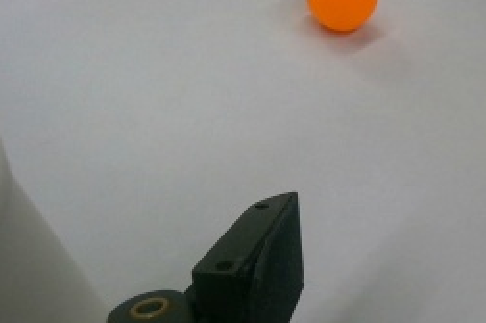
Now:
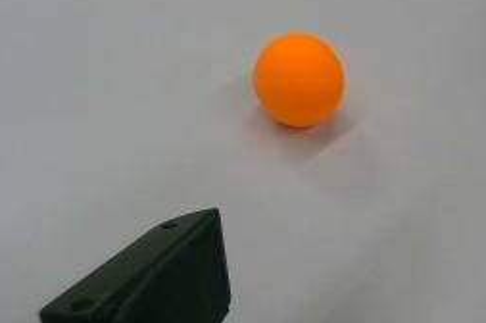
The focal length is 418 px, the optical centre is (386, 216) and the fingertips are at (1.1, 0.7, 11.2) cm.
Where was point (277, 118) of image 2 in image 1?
[325, 19]
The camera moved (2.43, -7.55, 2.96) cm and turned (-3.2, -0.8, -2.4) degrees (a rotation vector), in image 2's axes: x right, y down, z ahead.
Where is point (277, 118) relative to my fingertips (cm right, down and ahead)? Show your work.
Match in image 1: (325, 19)
Lens distortion: small
Without the rotation = (325, 19) rotated by (3.2, 0.8, 2.4) degrees = (338, -12)
Parallax in y = -12 - 118 = -130 px
Pixels from centre = -12 - 216 = -228 px
Depth = (focal length * move down - pixels from centre * move ahead) / parallax = (418 * (-7.55) - (-228) * 2.96) / (-130) = (-3155.9 - (-674.88)) / (-130) = -2481.02 / (-130) = 19.1 cm
Right of the camera = (x - centre x) * depth / focal length = (277 - 386) * 19.1 / 418 = -5.0 cm
Down from the camera = (y - centre y) * depth / focal length = (118 - 216) * 19.1 / 418 = -4.5 cm
Offset = (right, down, depth) - fingertips = (-5.0, -4.5, 19.1) - (1.1, 0.7, 11.2) = (-6.1, -5.2, 7.9) cm
If I closed now, would that point be between the fingertips? no
